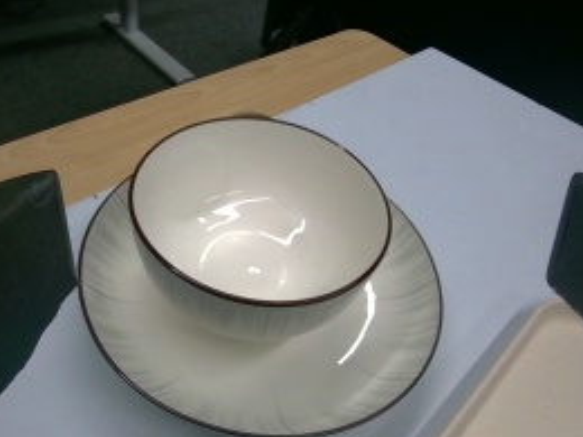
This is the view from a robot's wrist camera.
Q: Estimate the distance between the camera and the spot at pixel (x=45, y=388). Measure in centimetres.
A: 21.3 cm
Q: From where this photo was taken, how far away is the bowl seen at (x=256, y=218), in centimetres?
A: 28.3 cm
Q: Which is closer: the spot at pixel (x=514, y=205), the spot at pixel (x=70, y=21)?
A: the spot at pixel (x=514, y=205)
